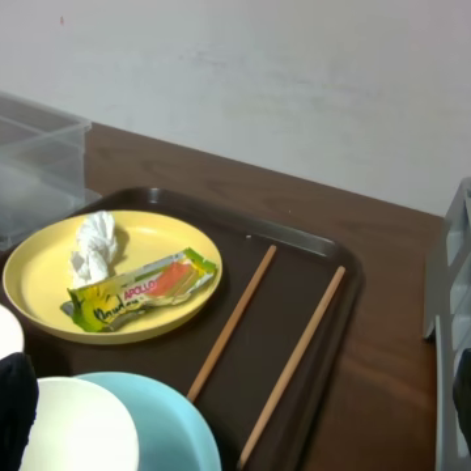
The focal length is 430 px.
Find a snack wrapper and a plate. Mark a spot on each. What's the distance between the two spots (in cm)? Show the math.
Snack wrapper: pixel (111, 301), depth ~ 34.0 cm
Plate: pixel (155, 234), depth ~ 44.3 cm
Gap across the image ~ 5.5 cm
Depth gap = 44.3 - 34.0 = 10.3 cm
Straight-line distance = sqrt(gap across the image**2 + depth gap**2) = sqrt(5.5**2 + 10.3**2) = 11.7 cm
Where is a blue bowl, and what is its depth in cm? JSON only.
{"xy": [178, 446], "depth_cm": 20.8}
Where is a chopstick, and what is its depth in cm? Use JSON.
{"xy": [306, 338], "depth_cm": 34.2}
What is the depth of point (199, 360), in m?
0.314
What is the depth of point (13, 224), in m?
0.419
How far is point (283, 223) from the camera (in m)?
0.510
